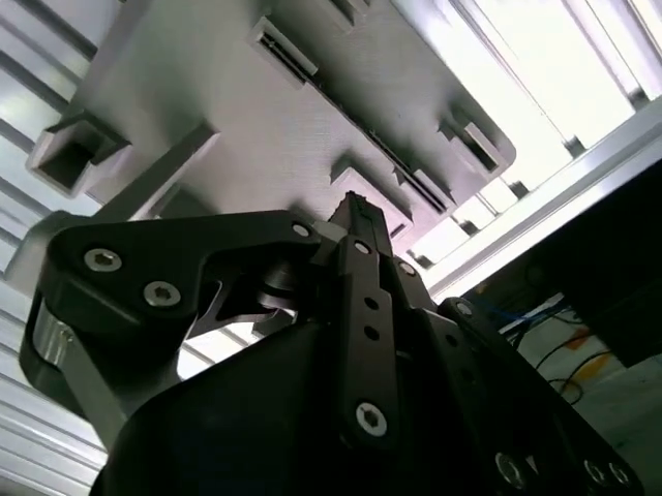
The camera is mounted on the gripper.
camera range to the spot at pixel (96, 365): 2.8in.
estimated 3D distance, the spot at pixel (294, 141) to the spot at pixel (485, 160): 4.3in.
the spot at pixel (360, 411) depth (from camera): 2.6in.
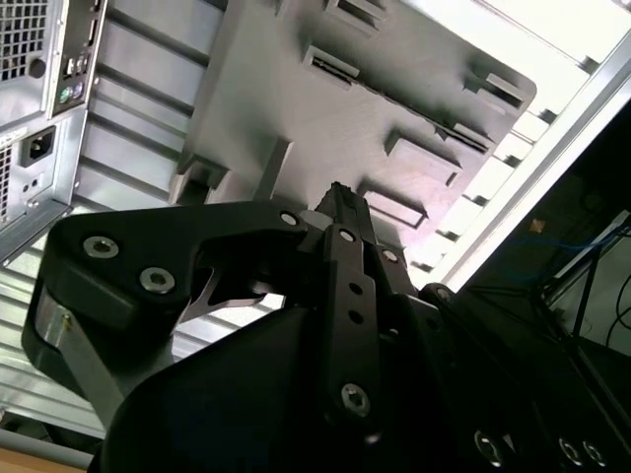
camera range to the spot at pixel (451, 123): 11.3in.
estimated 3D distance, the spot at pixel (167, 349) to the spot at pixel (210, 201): 8.7in.
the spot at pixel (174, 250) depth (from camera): 3.3in.
